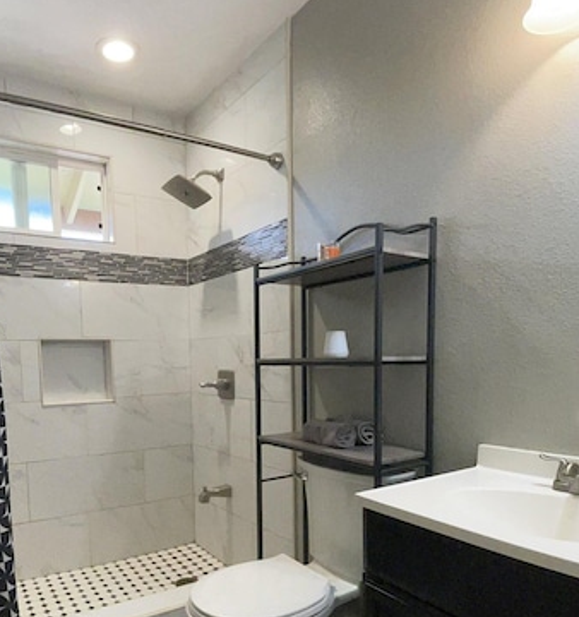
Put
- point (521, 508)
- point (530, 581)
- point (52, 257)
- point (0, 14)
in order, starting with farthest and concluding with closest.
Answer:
1. point (52, 257)
2. point (0, 14)
3. point (521, 508)
4. point (530, 581)

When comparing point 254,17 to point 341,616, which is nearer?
point 341,616

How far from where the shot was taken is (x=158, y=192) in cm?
271

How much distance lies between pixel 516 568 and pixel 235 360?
1.63 m

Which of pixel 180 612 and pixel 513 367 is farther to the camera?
pixel 180 612

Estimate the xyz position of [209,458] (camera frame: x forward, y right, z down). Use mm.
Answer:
(2520, -424, 801)

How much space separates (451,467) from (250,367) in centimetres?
103

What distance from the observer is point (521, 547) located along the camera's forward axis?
2.83 ft

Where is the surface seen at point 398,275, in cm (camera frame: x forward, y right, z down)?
(171, 33, -8)

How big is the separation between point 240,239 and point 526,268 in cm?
130

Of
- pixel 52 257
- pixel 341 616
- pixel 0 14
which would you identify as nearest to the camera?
pixel 341 616

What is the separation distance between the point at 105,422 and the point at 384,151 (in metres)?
1.73

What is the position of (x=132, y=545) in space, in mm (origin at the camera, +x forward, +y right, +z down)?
(2370, -821, 1246)

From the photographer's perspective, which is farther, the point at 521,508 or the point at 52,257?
the point at 52,257

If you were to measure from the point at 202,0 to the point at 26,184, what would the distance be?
44.2 inches

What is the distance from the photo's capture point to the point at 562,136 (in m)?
1.37

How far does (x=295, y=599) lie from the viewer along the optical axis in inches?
52.5

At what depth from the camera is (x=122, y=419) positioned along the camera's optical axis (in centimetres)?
246

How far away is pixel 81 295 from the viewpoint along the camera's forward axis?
2.41m

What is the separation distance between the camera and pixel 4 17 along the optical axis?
201cm

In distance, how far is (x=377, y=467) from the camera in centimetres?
138

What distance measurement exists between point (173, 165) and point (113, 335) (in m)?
0.94

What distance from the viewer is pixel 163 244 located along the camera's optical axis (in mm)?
2698
